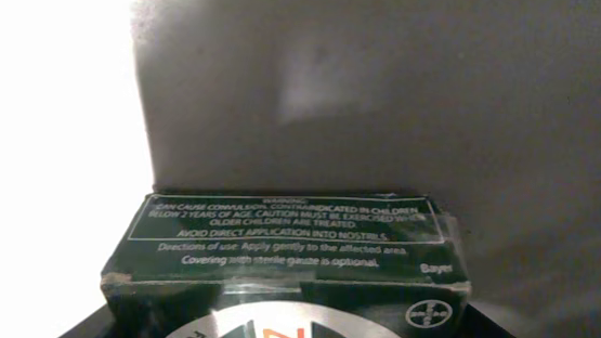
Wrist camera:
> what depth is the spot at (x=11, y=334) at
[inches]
4.6 in
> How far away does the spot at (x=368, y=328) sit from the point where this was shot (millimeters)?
64 mm
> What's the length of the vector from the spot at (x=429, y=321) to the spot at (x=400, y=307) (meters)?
0.007 m
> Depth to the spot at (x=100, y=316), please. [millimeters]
64 mm
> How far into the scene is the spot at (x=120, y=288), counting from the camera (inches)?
2.4 in
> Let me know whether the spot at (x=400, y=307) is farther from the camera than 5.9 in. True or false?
False
